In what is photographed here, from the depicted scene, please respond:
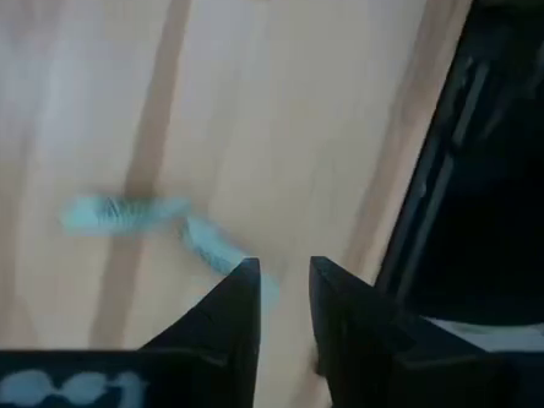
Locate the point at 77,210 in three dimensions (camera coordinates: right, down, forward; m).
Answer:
(-0.094, 0.003, 0.187)

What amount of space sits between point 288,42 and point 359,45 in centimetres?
3.6

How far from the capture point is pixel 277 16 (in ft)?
0.619

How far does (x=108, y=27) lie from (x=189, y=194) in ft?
0.276

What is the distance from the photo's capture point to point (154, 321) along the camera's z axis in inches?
8.11

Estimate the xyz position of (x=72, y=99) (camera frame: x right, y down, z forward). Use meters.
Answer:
(-0.092, -0.048, 0.178)

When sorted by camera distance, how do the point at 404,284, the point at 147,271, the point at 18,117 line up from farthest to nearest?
the point at 404,284
the point at 147,271
the point at 18,117

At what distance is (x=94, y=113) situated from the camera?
0.181 meters

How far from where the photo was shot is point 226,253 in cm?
20.4

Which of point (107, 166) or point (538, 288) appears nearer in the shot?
point (107, 166)

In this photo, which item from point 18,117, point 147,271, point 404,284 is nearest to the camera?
point 18,117

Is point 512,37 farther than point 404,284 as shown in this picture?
No

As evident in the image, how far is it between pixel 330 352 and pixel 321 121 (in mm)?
139

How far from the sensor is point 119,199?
0.625 ft

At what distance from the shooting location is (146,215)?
19.3 cm

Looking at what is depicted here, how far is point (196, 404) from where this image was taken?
0.117ft

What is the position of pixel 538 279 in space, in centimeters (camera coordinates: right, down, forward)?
(15.3, 4.4, 23.4)

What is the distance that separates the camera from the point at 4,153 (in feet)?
0.577

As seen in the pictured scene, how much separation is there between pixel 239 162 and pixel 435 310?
0.142m

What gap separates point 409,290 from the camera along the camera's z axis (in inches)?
9.02

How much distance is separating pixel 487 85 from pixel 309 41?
0.092 m

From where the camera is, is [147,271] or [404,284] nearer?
[147,271]

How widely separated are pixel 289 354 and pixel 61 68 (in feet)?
0.617
